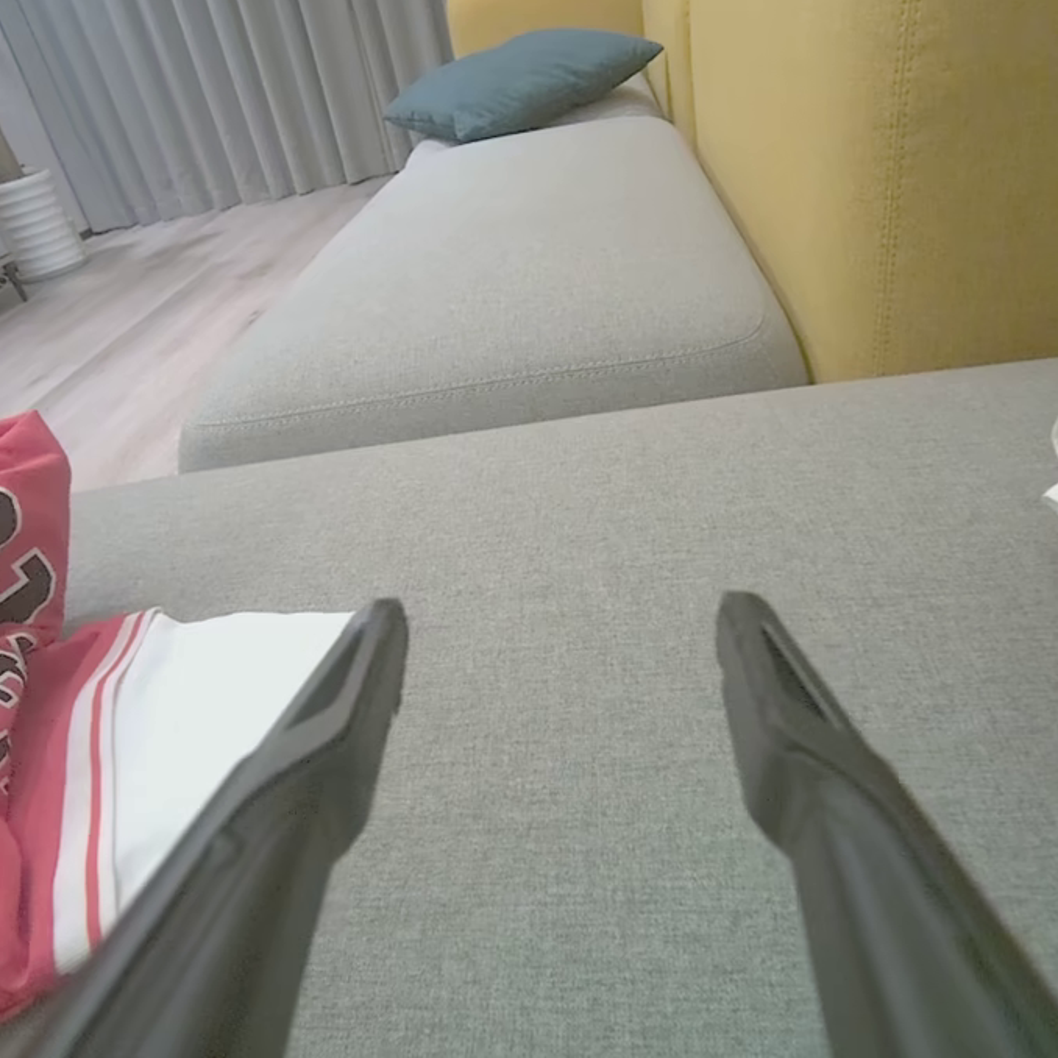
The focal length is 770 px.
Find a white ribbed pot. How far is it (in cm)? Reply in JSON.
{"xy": [46, 244], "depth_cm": 303.0}
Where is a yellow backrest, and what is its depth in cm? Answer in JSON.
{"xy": [1024, 124], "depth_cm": 44.4}
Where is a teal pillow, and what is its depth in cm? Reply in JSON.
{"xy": [497, 92], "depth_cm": 151.0}
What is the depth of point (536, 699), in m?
0.268
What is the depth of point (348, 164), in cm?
355.1
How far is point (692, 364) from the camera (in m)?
0.611
